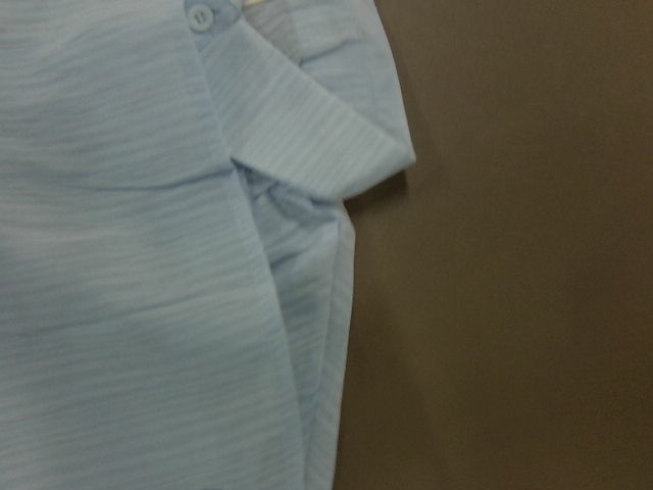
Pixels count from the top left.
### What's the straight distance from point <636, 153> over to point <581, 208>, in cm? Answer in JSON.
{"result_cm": 4.0}

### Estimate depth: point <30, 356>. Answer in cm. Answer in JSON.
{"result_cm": 18.6}

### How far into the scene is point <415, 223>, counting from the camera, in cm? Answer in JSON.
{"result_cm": 21.2}

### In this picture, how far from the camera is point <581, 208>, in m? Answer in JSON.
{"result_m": 0.217}

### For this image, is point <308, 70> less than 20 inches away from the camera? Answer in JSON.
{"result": true}

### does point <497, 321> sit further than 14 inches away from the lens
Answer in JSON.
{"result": false}

